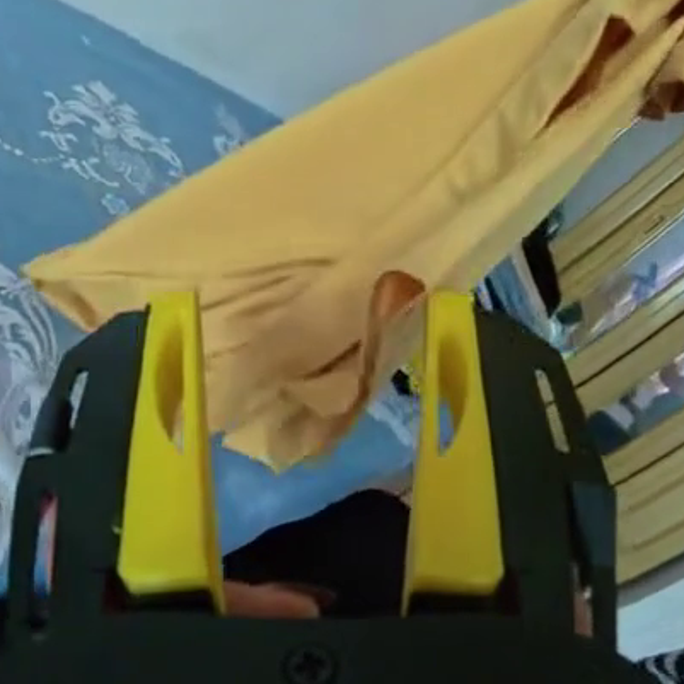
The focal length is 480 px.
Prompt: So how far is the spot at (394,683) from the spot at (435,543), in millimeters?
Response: Roughly 25 mm in a straight line.

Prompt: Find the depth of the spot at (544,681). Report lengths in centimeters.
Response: Estimated at 4.8 cm.

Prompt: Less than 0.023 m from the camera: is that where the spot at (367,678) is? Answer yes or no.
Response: no

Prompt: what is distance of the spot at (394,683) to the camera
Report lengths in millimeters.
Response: Maybe 49 mm.

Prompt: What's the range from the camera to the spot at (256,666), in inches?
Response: It's about 1.9 in away.

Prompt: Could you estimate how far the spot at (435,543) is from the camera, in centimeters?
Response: About 7.0 cm.

